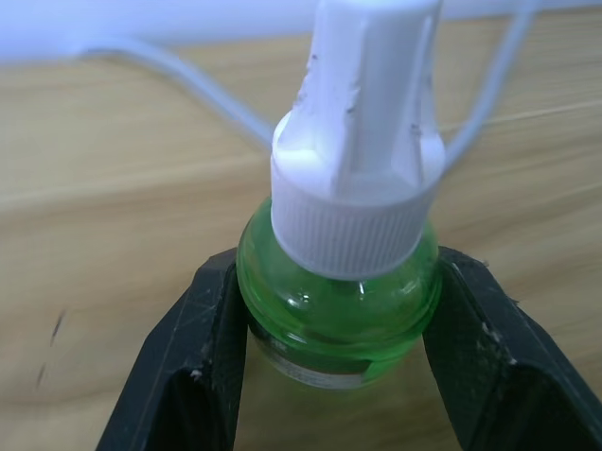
What's the camera's distance to the spot at pixel column 183, row 73?
A: 190 millimeters
B: 88 millimeters
Answer:
A: 190 millimeters
Could you tell me how far apart the spot at pixel column 183, row 73 and the spot at pixel column 130, row 297 really are?
A: 73 millimeters
B: 224 millimeters
C: 128 millimeters
D: 42 millimeters
Answer:
C: 128 millimeters
What's the depth of the spot at pixel column 72, row 316 in this frame?
A: 229 millimeters
B: 105 millimeters
C: 48 millimeters
D: 499 millimeters
Answer:
B: 105 millimeters
